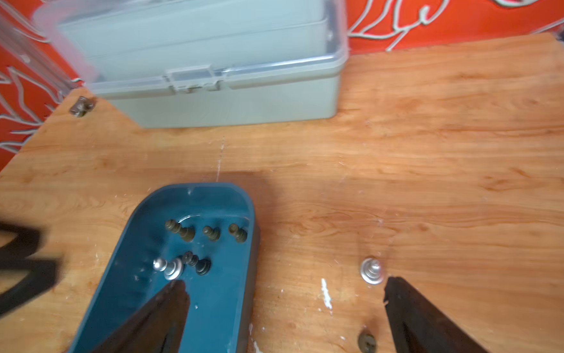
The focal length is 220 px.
Q1. The point at (109, 347) closer than the point at (395, 164)? Answer yes or no.
A1. yes

Q2. Check: the point at (425, 174) nearer than 200 mm to camera? Answer yes or no.
A2. no

Q3. The point at (263, 32): more than 130 mm from the lens or not? Answer yes or no.
A3. yes

Q4. Quick one: depth of the point at (415, 152)? [mm] Tell me briefly.
A4. 305 mm, roughly.

